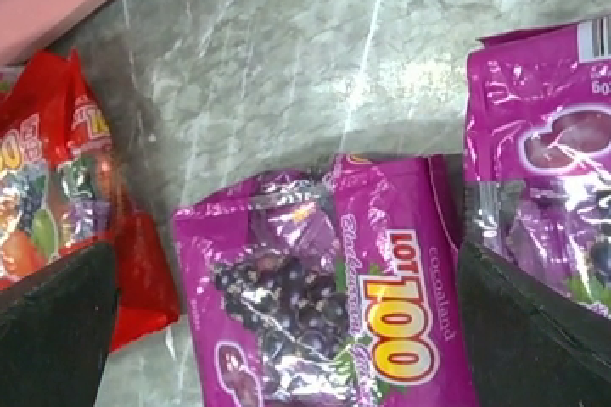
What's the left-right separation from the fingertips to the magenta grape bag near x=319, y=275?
10 millimeters right
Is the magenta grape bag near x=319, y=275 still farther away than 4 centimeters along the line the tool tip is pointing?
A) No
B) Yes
B
